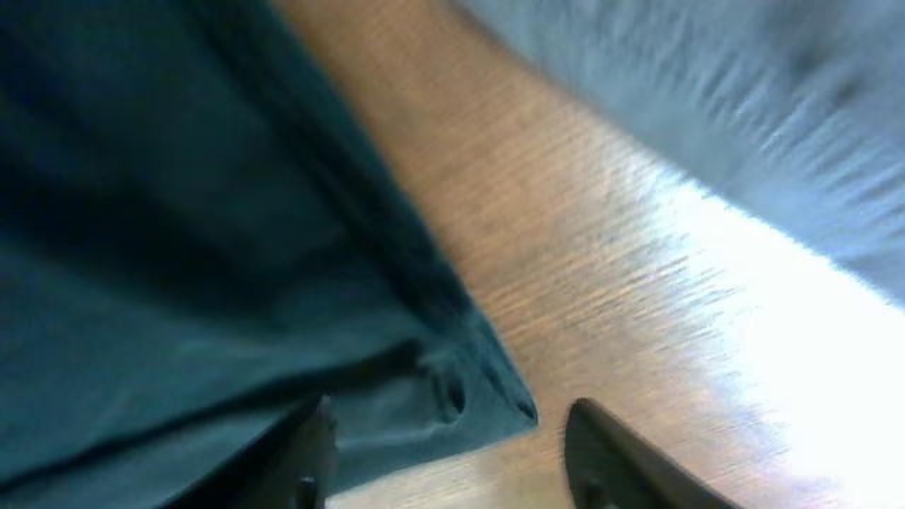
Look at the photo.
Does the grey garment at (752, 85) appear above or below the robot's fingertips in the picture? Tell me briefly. The grey garment at (752, 85) appears above the robot's fingertips in the picture.
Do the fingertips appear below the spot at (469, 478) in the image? No.
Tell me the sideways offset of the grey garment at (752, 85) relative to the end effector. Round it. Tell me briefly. Roughly 2 inches right.
